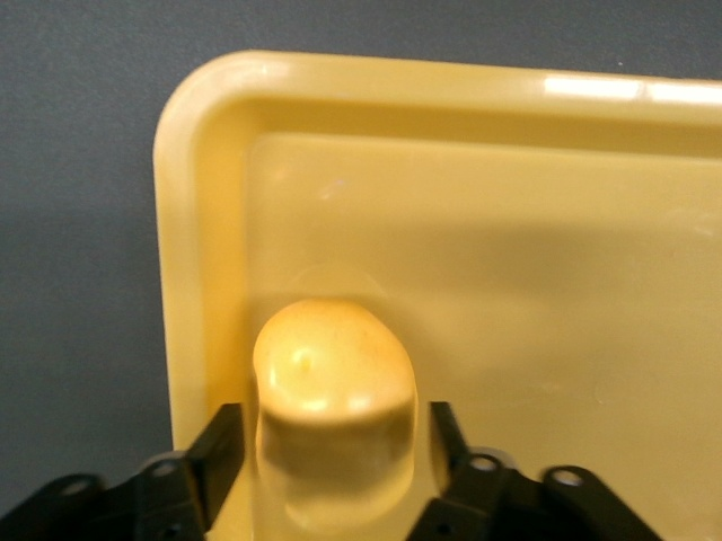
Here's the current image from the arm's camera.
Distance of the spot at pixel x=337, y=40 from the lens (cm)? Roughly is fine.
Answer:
17 centimetres
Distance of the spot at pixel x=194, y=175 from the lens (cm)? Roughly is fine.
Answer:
15 centimetres
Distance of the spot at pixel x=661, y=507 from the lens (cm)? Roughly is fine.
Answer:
23 centimetres
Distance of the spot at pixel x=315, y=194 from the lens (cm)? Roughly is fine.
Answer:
18 centimetres
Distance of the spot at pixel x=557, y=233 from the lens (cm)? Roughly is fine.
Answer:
19 centimetres
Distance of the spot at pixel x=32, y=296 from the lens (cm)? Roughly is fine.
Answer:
19 centimetres
